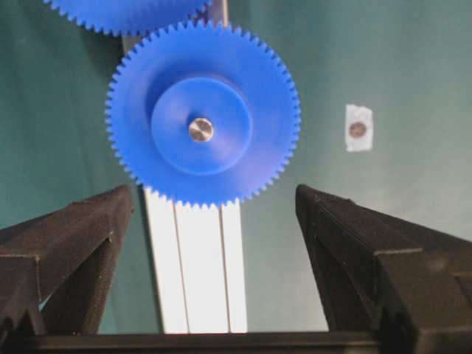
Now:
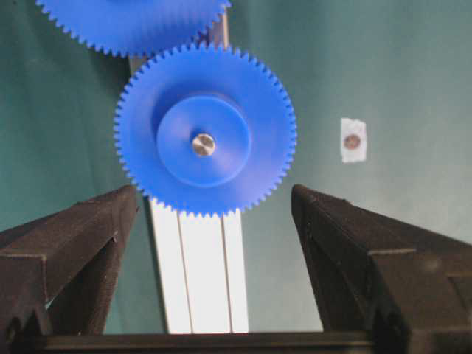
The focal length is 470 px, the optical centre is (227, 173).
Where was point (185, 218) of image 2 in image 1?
[181, 208]
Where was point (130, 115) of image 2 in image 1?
[123, 98]
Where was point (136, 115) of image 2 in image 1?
[129, 98]
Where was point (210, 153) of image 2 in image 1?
[208, 139]
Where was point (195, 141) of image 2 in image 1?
[192, 126]
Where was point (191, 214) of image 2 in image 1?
[187, 203]
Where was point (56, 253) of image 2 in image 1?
on the gripper
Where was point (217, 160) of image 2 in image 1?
[215, 146]
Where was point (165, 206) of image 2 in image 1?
[160, 195]
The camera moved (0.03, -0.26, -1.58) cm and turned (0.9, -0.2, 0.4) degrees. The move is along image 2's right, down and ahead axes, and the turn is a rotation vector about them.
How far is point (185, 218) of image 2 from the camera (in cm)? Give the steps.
In image 1: (181, 208)
Lens distortion: small
Corrected for the turn = (181, 208) rotated by (-0.9, 0.2, -0.4) degrees = (183, 216)
Disparity in x = 183 − 185 = -2 px, too small to triangulate
Estimated depth ≈ 32.7 cm
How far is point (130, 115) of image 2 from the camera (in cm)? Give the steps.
In image 1: (123, 98)
Lens distortion: small
Corrected for the turn = (123, 98) rotated by (-0.9, 0.2, -0.4) degrees = (124, 106)
Disparity in y = 106 − 115 = -9 px, too small to triangulate
Estimated depth ≈ 25.9 cm
